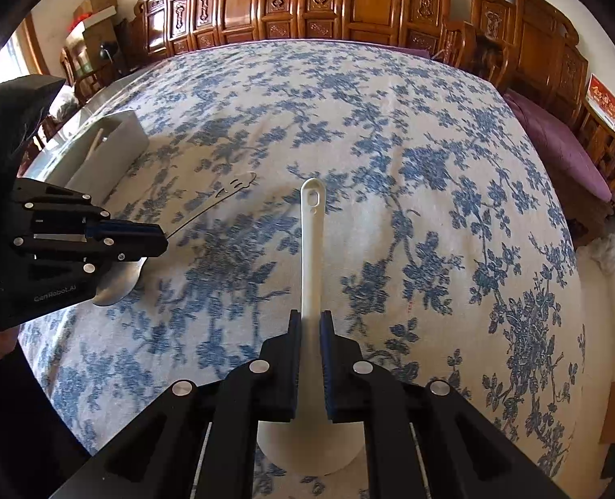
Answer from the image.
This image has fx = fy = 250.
| the white plastic rice paddle at 312,244 depth estimate (inches) | 6 |
| farther from lens, the spot at pixel 430,176 or the spot at pixel 324,352 | spot at pixel 430,176 |
| nearer to lens (the spot at pixel 171,104 / the spot at pixel 264,269) | spot at pixel 264,269 |
| the spot at pixel 482,261 range from camera (inches) | 6 |
| the grey utensil box at 114,147 depth estimate (inches) | 8 |
| estimated 3D distance, the white plastic rice paddle at 312,244 to the grey utensil box at 114,147 (inches) | 10 |
| sensor-to-spot at pixel 404,109 distance (inches) | 10 |
| Euclidean the spot at pixel 264,269–the spot at pixel 171,104 (inches) | 14 |
